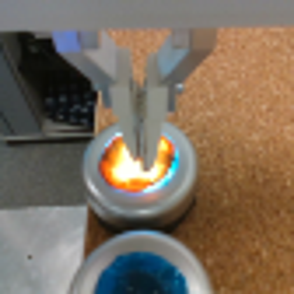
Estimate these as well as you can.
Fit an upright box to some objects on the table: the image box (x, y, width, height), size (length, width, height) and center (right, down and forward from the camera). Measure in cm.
- silver round container: [84, 122, 112, 106], [6.2, 5.8, 4.0], [-0.2, 2.2, 21.9] cm

